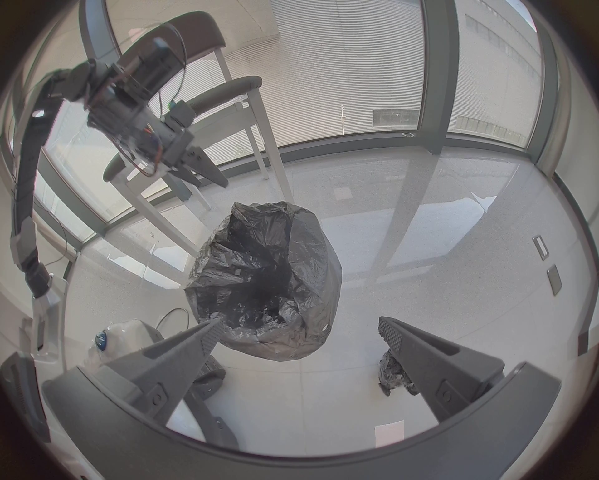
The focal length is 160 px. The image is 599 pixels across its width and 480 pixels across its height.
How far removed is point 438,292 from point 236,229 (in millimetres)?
519

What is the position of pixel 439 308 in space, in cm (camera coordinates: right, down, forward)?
(36.3, 17.6, 31.2)

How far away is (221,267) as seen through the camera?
9.41 inches

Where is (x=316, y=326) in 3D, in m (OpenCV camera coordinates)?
(0.022, 0.112, 0.194)

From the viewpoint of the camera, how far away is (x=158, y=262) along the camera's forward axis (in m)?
0.625

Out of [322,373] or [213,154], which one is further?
[213,154]

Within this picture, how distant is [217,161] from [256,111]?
28.92 inches

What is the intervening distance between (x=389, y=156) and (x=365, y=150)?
0.434 ft

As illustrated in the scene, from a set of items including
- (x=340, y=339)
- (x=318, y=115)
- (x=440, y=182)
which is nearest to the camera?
(x=340, y=339)

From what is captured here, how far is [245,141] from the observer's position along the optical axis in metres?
0.764

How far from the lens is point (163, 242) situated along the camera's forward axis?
0.704 metres

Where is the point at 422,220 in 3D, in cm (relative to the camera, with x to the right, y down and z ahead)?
(42.0, -6.7, 46.2)

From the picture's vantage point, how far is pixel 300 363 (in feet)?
1.098

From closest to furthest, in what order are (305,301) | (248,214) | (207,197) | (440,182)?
1. (305,301)
2. (248,214)
3. (440,182)
4. (207,197)

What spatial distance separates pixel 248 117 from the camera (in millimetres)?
264

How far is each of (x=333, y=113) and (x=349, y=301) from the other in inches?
33.41

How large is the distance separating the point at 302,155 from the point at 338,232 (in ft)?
1.638

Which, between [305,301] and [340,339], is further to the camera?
[340,339]

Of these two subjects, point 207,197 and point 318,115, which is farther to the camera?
point 207,197

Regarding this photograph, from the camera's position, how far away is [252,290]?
10.61 inches

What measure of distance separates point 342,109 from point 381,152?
0.974 feet

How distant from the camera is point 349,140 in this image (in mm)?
720

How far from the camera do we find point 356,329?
13.76 inches
